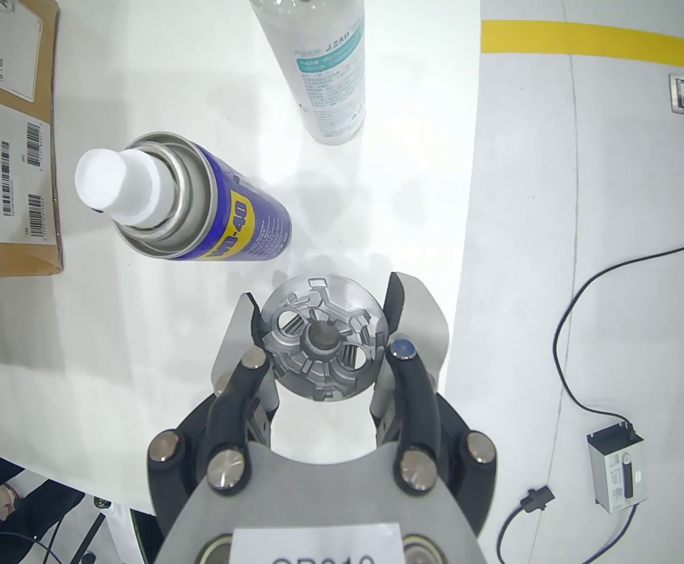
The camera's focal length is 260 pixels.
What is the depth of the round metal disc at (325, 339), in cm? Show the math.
True size ≈ 5.0 cm
Edges: (322, 276), (329, 400)
Size in pixels = sqrt((329 - 322)^2 + (400 - 276)^2) = 124 px
Depth = focal length * true size / size in pixels = 260 * 5.0 / 124 = 10.5 cm
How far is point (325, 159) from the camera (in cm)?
17.0
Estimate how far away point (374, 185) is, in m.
0.168
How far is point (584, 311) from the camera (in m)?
0.661
